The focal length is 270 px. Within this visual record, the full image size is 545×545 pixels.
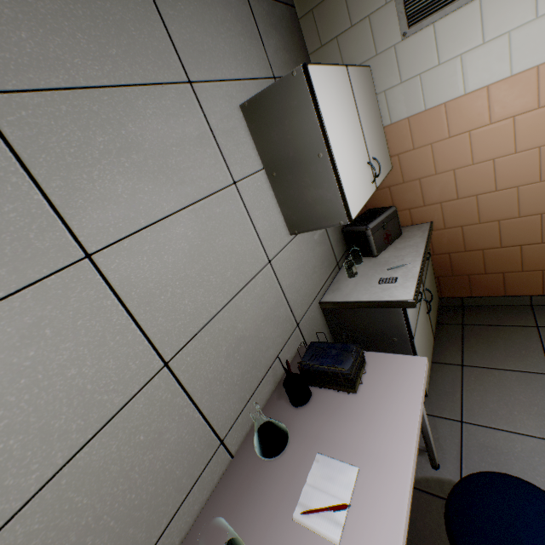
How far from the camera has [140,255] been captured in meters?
1.03

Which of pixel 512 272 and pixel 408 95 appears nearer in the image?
pixel 408 95

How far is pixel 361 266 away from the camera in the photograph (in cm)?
223

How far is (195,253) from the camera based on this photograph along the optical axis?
122cm

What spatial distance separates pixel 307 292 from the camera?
1950 mm

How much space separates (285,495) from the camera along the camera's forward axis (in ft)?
3.47

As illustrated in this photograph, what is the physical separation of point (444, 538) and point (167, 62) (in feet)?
8.69

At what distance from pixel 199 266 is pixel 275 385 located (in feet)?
2.75

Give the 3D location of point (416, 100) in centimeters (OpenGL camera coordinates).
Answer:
(111, 132, -209)

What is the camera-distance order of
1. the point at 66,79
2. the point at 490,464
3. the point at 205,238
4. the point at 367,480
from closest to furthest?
the point at 66,79 < the point at 367,480 < the point at 205,238 < the point at 490,464

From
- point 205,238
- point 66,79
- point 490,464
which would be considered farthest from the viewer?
point 490,464

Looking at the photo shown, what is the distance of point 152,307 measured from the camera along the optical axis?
1.05m

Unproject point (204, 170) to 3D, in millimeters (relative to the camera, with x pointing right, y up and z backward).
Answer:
(-324, 487, -1305)

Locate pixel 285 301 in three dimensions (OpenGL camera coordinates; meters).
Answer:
(0.08, -0.19, -1.73)

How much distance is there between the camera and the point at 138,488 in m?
0.95

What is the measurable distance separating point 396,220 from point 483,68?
1.12 m

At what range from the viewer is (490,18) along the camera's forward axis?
67.2 inches

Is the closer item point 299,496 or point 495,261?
point 299,496

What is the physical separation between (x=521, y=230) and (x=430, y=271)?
2.34 ft

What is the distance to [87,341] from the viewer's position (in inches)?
34.2

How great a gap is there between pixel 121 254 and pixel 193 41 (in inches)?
44.1

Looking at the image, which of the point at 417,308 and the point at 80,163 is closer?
the point at 80,163

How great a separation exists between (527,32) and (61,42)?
248 cm
